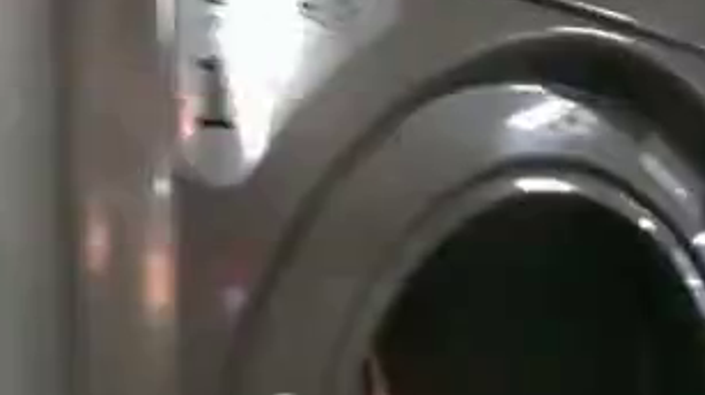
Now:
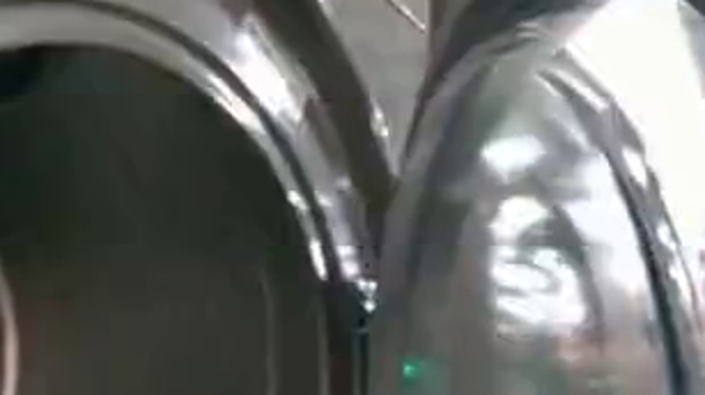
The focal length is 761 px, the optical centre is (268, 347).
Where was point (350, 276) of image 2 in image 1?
out of view
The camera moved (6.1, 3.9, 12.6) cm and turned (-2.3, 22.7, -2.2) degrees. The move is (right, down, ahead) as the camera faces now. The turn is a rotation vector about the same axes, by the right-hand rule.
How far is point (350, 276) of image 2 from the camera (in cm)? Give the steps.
Same point in image 1: out of view, so can't triangulate
Depth by eye ≈ 59.5 cm
